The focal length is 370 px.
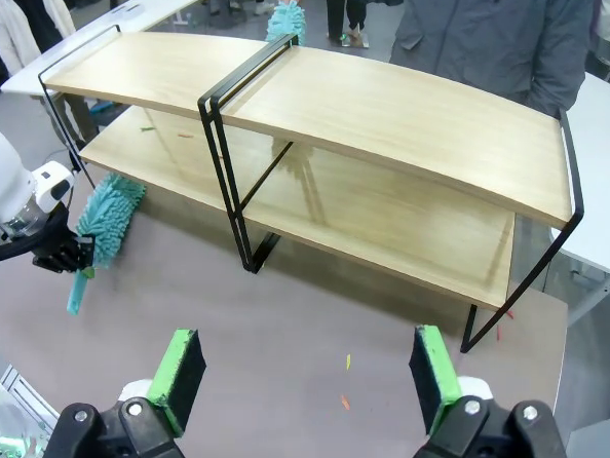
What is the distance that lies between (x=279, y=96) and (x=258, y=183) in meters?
0.19

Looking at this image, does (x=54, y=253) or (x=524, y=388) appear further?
(x=524, y=388)

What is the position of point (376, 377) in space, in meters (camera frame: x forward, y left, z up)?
(0.548, -0.113, -0.234)

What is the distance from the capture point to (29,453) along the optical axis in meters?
0.54

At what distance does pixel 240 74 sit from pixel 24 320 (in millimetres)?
662

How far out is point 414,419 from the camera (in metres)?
0.50

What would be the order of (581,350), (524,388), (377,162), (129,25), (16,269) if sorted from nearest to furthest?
1. (377,162)
2. (524,388)
3. (16,269)
4. (581,350)
5. (129,25)

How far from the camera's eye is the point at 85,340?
0.59 metres

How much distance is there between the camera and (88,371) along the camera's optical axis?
551 mm

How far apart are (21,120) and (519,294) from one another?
364.4cm

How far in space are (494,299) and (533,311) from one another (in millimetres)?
239

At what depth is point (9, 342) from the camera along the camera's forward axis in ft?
1.88

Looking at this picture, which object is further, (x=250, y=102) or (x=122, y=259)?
(x=122, y=259)

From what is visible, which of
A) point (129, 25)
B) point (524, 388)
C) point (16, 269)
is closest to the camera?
point (524, 388)

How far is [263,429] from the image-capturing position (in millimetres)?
503

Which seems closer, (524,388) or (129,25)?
(524,388)

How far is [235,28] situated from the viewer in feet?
11.21

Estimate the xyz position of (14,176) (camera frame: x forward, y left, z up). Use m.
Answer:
(0.359, 0.360, 0.068)

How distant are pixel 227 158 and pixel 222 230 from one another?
0.30m

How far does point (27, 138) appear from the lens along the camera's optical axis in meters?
2.33

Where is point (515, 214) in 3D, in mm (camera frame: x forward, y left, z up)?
(532, -337, 25)

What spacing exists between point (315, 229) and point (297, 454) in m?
0.34

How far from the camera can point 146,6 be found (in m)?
1.65
